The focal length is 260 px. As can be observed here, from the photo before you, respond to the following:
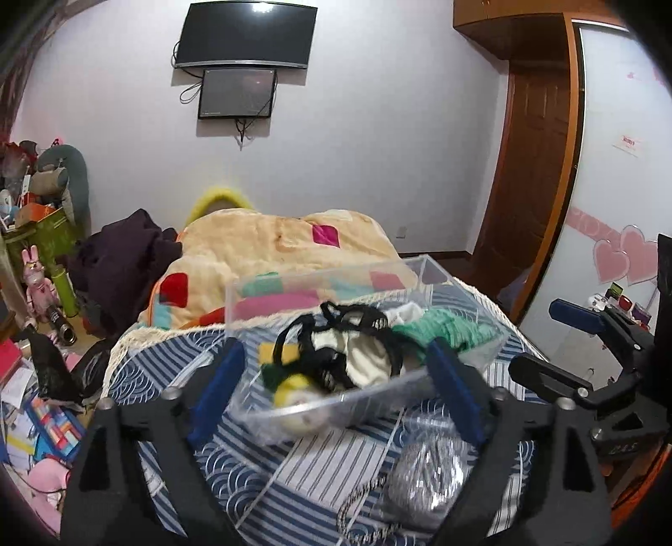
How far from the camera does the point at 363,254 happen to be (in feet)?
2.525

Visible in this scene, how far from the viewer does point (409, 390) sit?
19.2 cm

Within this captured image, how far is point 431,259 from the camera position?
324mm

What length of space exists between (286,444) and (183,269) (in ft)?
1.692

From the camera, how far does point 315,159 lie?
1.427m

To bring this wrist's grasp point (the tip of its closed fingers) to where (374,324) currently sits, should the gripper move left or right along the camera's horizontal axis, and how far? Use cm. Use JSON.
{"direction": "right", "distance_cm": 3.4}

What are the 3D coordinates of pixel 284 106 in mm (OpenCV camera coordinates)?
(-288, -920, 1202)

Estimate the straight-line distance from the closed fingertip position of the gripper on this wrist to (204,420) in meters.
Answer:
0.078

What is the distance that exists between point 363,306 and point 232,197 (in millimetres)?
1326

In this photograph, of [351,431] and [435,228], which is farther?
[435,228]

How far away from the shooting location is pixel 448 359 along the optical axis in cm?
9.4

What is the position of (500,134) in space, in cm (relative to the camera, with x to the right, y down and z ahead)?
(146.3, -122.5, 171.3)

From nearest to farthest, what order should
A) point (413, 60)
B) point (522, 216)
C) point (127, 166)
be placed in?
point (127, 166) → point (413, 60) → point (522, 216)

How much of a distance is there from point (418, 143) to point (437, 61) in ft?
2.287

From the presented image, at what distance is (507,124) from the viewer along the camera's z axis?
161.6cm

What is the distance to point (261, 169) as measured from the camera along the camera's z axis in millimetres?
1346

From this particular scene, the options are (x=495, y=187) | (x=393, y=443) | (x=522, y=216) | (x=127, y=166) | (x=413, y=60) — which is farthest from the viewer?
(x=495, y=187)

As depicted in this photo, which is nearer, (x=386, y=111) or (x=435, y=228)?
(x=386, y=111)

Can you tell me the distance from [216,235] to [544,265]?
1.491 meters

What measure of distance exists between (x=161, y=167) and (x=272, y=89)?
73.9 centimetres

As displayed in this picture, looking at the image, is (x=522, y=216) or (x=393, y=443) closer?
(x=393, y=443)

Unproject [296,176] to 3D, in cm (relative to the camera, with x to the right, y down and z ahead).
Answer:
(-23.4, -56.3, 143.9)

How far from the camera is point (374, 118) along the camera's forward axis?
1.409 meters

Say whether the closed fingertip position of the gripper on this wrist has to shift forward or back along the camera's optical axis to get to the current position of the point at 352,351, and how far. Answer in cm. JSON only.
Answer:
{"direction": "forward", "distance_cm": 7.9}

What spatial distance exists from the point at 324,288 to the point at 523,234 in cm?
207.0

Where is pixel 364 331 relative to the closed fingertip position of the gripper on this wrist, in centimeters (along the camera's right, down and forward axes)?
(2.5, 1.7, 9.2)

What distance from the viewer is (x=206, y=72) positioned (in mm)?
893
